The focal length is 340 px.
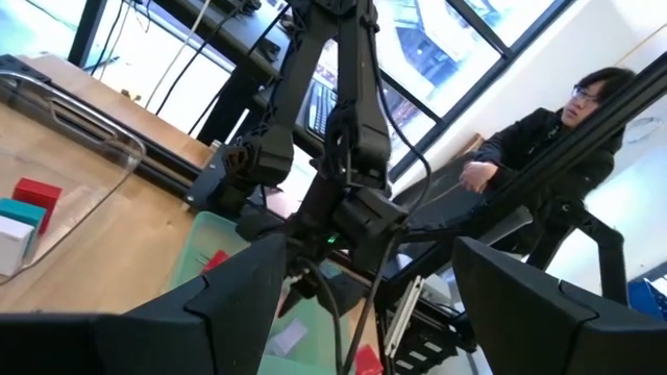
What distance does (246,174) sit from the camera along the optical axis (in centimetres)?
51.7

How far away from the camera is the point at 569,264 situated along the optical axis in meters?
2.726

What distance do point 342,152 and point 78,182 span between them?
36.7 centimetres

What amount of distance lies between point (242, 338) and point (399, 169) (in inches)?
136.53

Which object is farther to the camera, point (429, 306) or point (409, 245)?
point (429, 306)

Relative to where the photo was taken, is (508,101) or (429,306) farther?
(508,101)

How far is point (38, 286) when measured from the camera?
13.50 inches

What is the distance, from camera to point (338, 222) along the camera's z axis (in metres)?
0.370

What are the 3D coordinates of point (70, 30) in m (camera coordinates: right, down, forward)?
(-1.692, -1.019, 2.121)

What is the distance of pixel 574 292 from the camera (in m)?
0.068

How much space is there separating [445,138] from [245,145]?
10.186 ft

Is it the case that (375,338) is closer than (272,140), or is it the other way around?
(272,140)

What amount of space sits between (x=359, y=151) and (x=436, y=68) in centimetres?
316.2

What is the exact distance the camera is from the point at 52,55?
57.5 cm

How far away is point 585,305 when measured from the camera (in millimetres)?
63

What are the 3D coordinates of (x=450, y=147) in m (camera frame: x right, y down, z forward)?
(1.124, -0.431, 3.323)

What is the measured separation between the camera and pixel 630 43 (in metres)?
2.467

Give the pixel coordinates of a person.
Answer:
(551, 135)
